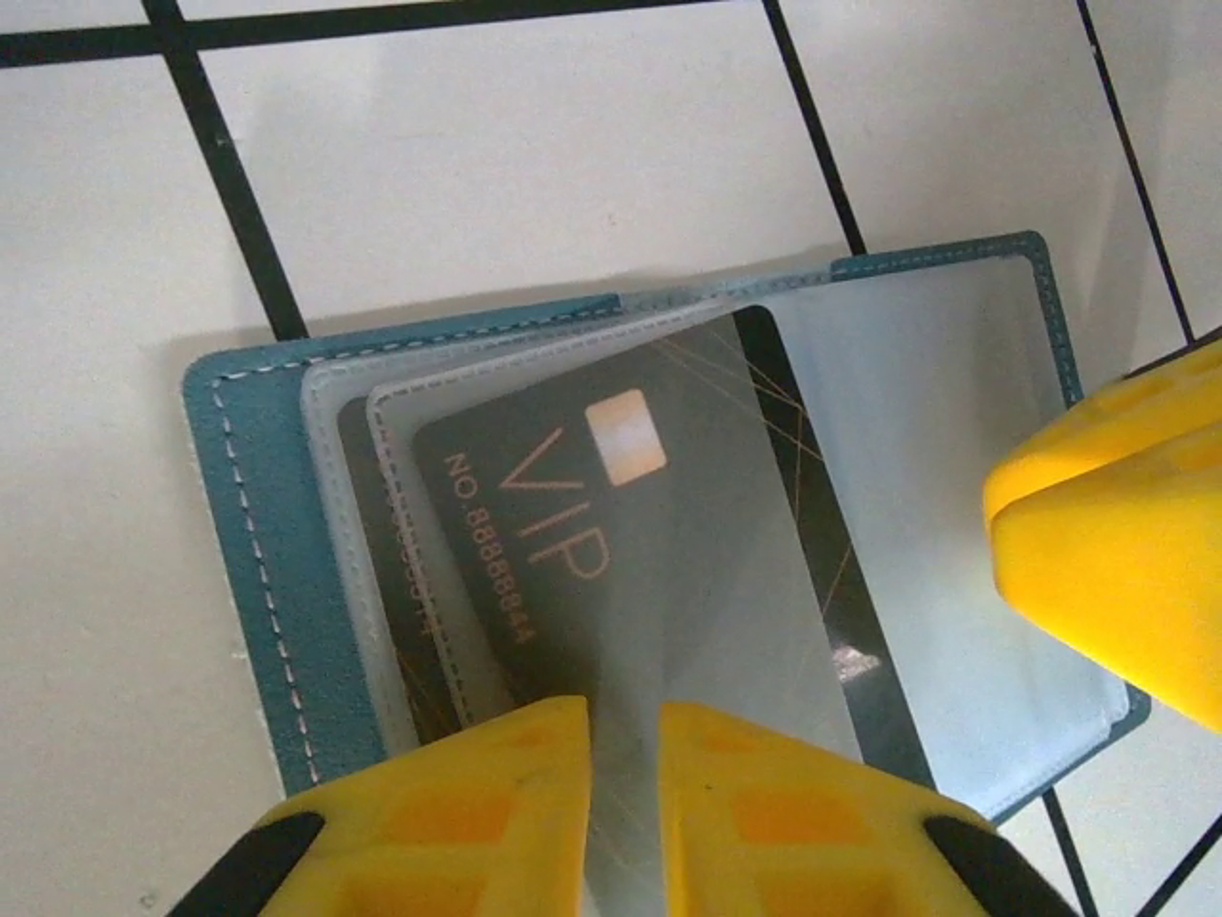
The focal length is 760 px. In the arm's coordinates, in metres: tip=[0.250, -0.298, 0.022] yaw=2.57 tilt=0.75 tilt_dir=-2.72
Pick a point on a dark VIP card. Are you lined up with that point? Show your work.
Dark VIP card: at (575, 545)
Spot straight below the gripper: (603, 731)
Error right in the image ≈ -0.006 m
Error up in the image ≈ 0.024 m
Image right, in the arm's axes = (cos(yaw), sin(yaw)) = (cos(2.57), sin(2.57)) = (-0.841, 0.541)
Image up, in the arm's axes = (-sin(yaw), cos(yaw)) = (-0.541, -0.841)
Move = error right · image right + error up · image up = -0.006 · (-0.841, 0.541) + 0.024 · (-0.541, -0.841) = (-0.008, -0.023) m
Target = tip + move = (0.250, -0.298) + (-0.008, -0.023) = (0.242, -0.321) m
Length of the move = √((-0.008)² + (-0.023)²) = 0.024 m
Lined up (within 0.02 m)? 0.024 ≥ 0.02, so no
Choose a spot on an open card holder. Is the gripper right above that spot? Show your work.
Open card holder: at (239, 537)
Spot straight below the gripper: (603, 731)
Error right in the image ≈ -0.045 m
Error up in the image ≈ 0.023 m
Image right, in the arm's axes = (cos(yaw), sin(yaw)) = (cos(2.57), sin(2.57)) = (-0.841, 0.541)
Image up, in the arm's axes = (-sin(yaw), cos(yaw)) = (-0.541, -0.841)
Move = error right · image right + error up · image up = -0.045 · (-0.841, 0.541) + 0.023 · (-0.541, -0.841) = (0.025, -0.044) m
Target = tip + move = (0.250, -0.298) + (0.025, -0.044) = (0.275, -0.342) m
Length of the move = √(0.025² + (-0.044)²) = 0.051 m
Lined up (within 0.02 m)? 0.051 ≥ 0.02, so no
